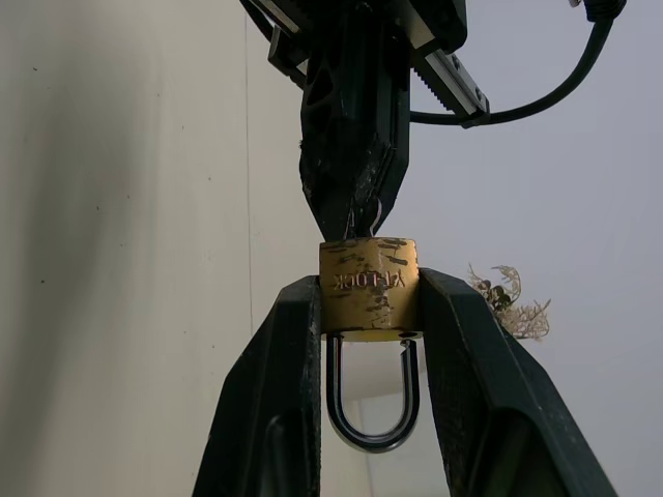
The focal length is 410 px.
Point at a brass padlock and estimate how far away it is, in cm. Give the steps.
Pixel: (369, 274)
Opposite edges: (367, 238), (371, 340)
Size in pixels = sqrt((371 - 367)^2 + (340 - 238)^2) = 102 px
Physical size: about 2.4 cm
Depth = focal length * physical size / size in pixels = 410 * 2.4 / 102 = 9.6 cm
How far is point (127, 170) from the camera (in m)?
0.250
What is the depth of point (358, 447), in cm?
9.8
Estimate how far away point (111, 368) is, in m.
0.202
